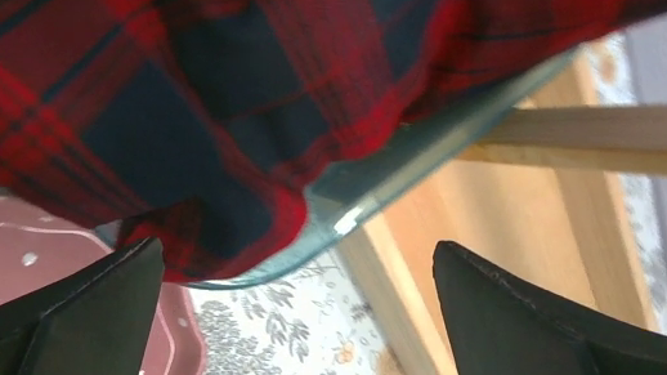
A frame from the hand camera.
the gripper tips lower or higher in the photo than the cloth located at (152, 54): lower
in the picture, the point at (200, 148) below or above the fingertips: above
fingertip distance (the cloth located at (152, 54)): 8.0 cm
